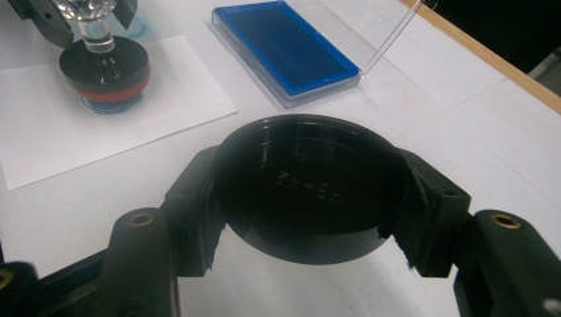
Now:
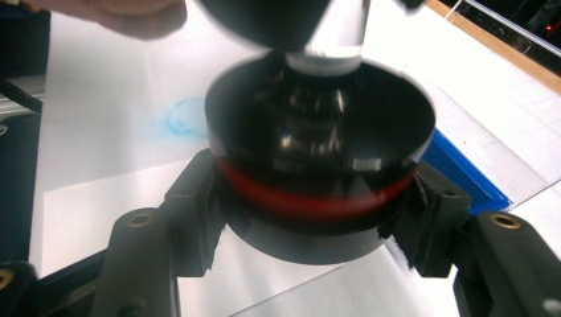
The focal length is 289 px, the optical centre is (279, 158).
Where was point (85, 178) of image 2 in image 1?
[15, 66]
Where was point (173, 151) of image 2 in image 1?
hidden
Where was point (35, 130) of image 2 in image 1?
out of view
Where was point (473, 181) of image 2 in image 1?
[336, 60]
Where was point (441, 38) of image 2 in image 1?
out of view
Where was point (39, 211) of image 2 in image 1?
out of view
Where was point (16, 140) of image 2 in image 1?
out of view
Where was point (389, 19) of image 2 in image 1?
out of view
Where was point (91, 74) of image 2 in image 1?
out of view
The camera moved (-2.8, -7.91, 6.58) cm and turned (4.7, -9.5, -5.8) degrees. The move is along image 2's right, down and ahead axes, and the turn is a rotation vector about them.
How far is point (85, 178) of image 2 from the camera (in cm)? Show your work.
Same point in image 1: (15, 66)
Lens distortion: small
Corrected for the turn = (15, 66) rotated by (-4.7, 9.5, 5.8) degrees = (104, 80)
Parallax in y = 80 − 178 = -98 px
Pixels from centre = 80 − 158 = -78 px
Depth = (focal length × move down − pixels from centre × move ahead) / parallax = (289 × (-7.91) − (-78) × 6.58) / (-98) = (-2285.99 − (-513.24)) / (-98) = -1772.75 / (-98) = 18.1 cm
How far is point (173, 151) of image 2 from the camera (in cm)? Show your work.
Same point in image 1: hidden, so can't triangulate
Depth by eye ≈ 20.0 cm
